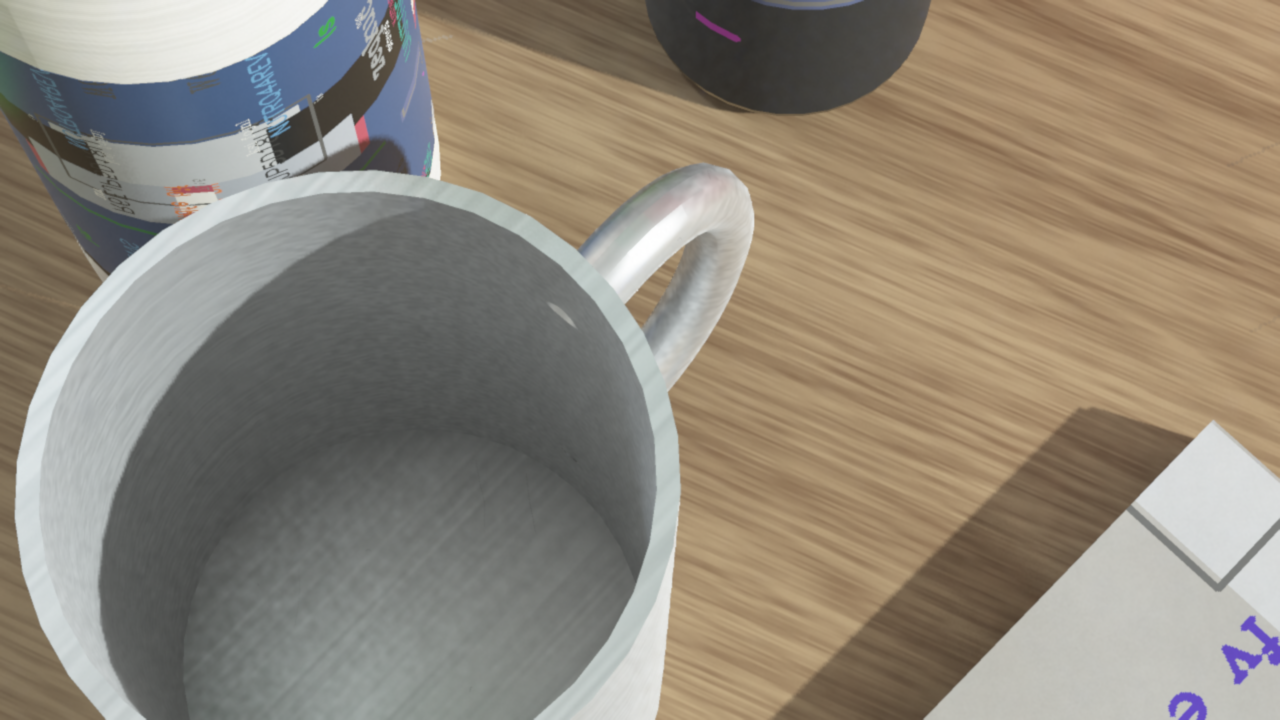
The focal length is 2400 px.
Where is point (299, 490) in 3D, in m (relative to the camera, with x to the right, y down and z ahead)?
(-0.059, 0.022, 0.414)

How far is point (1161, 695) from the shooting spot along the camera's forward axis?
0.40 metres

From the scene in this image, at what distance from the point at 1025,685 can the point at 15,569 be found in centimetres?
17.3

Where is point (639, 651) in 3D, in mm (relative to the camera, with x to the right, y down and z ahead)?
(0, 38, 310)

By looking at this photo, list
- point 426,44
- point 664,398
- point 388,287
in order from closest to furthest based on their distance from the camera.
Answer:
point 664,398
point 388,287
point 426,44

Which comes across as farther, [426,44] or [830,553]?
[426,44]

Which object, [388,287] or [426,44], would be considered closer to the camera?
[388,287]

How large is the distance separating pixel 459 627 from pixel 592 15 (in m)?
0.12

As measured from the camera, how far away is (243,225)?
1.045ft

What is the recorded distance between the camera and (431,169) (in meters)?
0.42

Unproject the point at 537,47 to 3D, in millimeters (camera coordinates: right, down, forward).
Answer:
(-19, -58, 446)

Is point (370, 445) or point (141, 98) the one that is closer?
point (141, 98)

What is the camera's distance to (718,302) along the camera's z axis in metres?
0.38

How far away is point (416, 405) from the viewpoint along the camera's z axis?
15.91 inches

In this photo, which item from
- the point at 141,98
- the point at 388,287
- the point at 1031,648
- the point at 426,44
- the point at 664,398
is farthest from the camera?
the point at 426,44

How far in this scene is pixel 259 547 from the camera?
41.0cm

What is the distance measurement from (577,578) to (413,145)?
0.257 feet

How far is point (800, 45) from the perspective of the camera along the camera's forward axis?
0.41 meters

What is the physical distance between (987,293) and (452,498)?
4.04 inches

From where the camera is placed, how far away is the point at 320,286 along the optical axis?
13.65 inches

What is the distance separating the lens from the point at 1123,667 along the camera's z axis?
397mm

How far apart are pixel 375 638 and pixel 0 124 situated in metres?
0.12

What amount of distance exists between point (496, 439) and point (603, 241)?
0.302 feet
